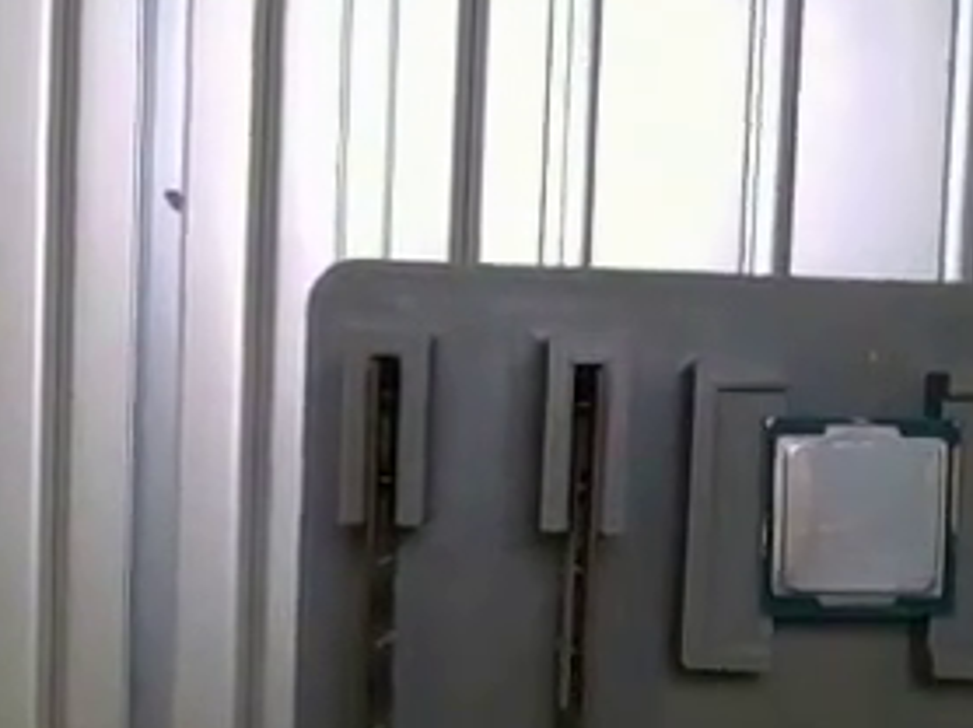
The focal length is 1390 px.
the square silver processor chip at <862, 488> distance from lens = 0.255 metres.
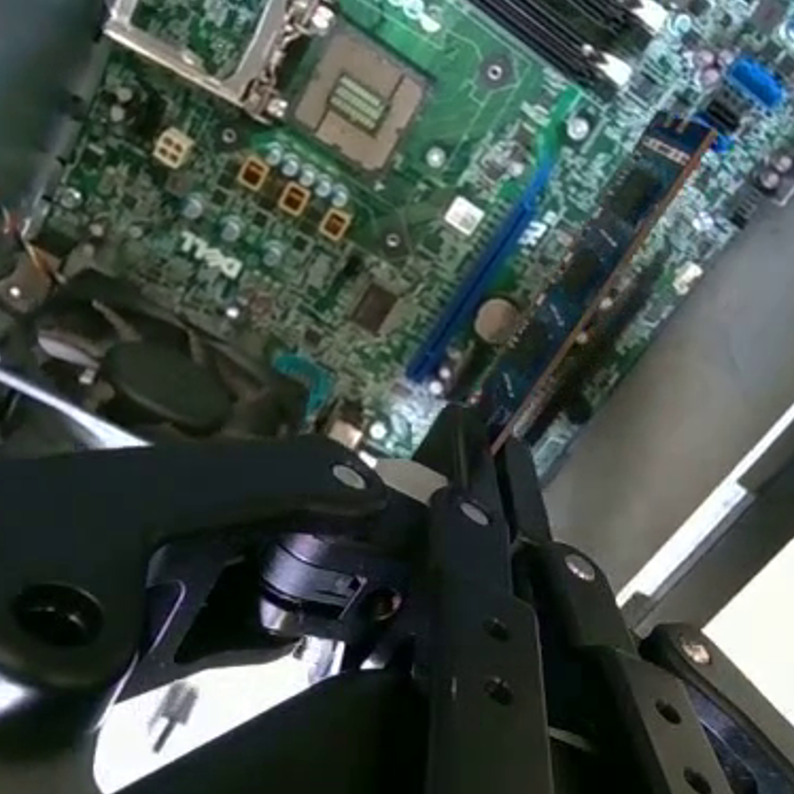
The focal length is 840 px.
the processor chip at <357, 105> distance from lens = 0.322 metres.
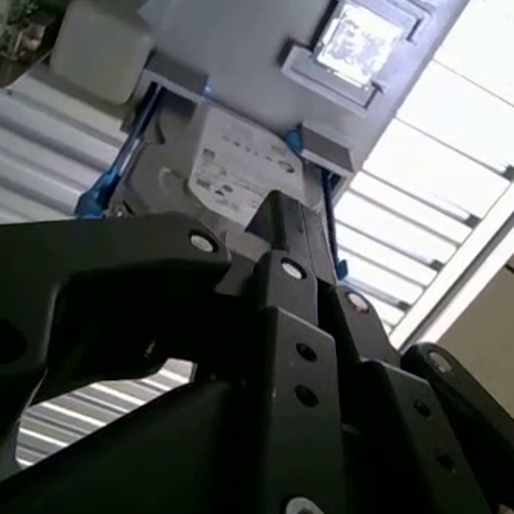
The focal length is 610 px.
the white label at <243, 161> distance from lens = 0.306 metres.
